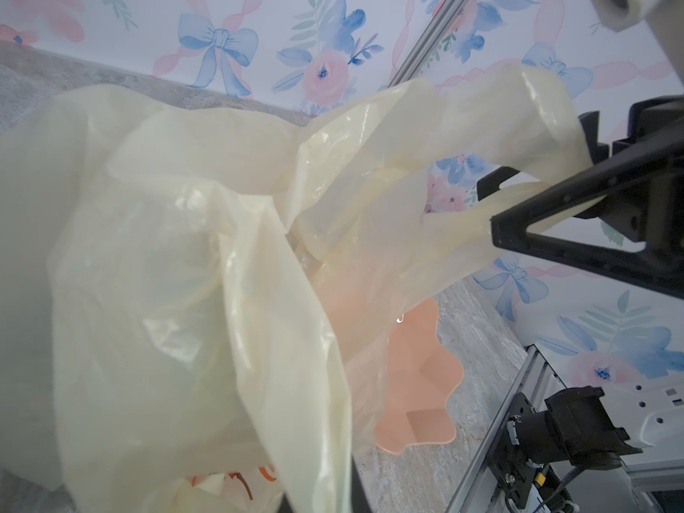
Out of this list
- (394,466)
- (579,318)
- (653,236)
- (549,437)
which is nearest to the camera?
(653,236)

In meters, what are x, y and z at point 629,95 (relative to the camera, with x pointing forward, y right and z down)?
(0.583, 0.547, -0.289)

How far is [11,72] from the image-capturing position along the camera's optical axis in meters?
0.321

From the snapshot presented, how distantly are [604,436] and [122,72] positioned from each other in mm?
821

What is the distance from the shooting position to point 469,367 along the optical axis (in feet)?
1.719

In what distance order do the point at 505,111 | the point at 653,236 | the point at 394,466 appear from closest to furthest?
the point at 653,236, the point at 505,111, the point at 394,466

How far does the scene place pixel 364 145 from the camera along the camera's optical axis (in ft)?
0.547

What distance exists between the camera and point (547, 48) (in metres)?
0.653

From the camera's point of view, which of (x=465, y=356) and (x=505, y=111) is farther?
(x=465, y=356)

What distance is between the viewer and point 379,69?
78.1 cm

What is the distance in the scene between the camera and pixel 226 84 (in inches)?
22.49

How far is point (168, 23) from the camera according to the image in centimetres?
44.9

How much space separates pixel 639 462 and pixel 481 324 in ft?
1.285

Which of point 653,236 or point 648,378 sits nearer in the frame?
point 653,236

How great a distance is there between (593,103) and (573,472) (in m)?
0.637

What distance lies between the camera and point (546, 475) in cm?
46.0

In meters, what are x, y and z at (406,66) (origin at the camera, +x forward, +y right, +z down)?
(0.825, 0.179, -0.501)

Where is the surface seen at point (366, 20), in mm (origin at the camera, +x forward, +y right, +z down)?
(650, 53, -491)

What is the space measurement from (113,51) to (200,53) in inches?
5.18

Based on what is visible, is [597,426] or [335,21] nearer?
[597,426]

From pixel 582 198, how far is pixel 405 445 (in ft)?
1.001

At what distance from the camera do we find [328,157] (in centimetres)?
16.1

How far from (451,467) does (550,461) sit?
177mm
